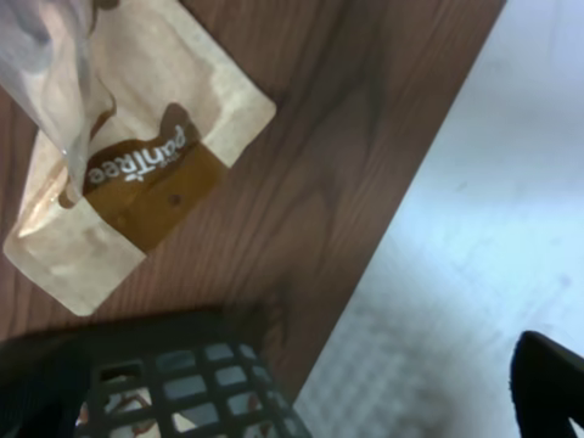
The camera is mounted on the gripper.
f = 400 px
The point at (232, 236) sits 301 mm from the camera.
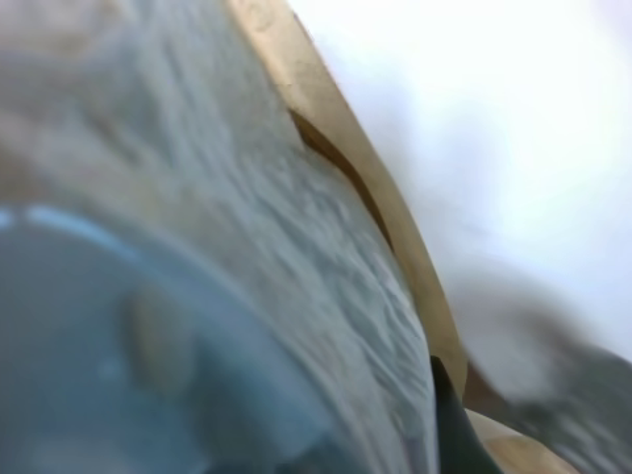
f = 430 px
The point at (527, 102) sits 335 mm from the camera.
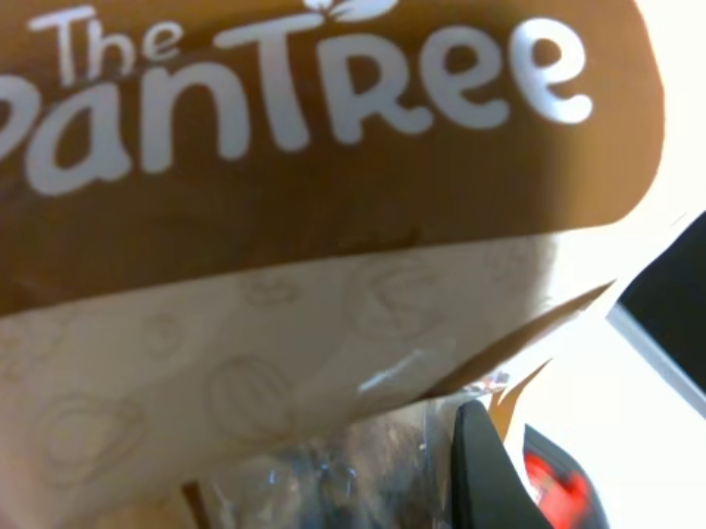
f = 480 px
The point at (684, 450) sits 669 mm from the camera.
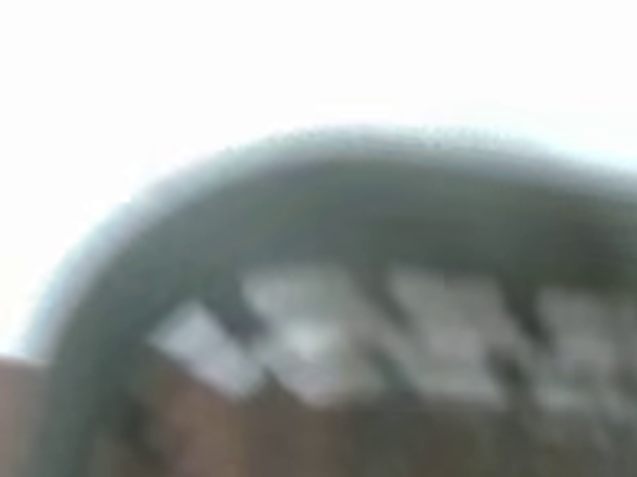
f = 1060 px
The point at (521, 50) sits 360 mm from the camera.
